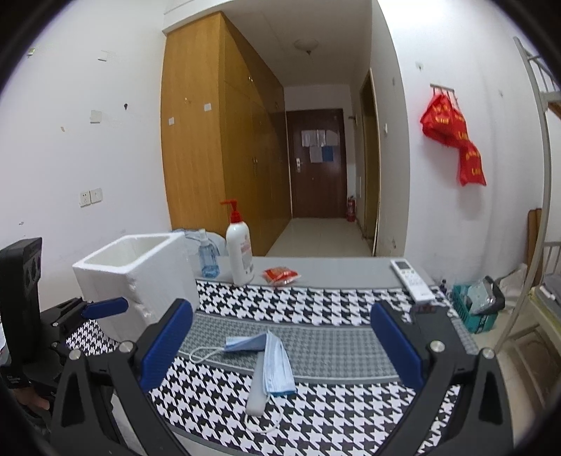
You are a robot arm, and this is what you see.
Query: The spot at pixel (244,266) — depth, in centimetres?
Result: About 48.4 cm.
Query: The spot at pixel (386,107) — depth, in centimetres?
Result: About 134.0 cm.
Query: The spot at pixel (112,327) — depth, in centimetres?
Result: About 27.0 cm.
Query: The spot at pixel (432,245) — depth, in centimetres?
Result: About 118.3 cm.
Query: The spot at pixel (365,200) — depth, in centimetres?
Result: About 267.5 cm.
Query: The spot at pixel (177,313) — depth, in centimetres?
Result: About 9.1 cm.
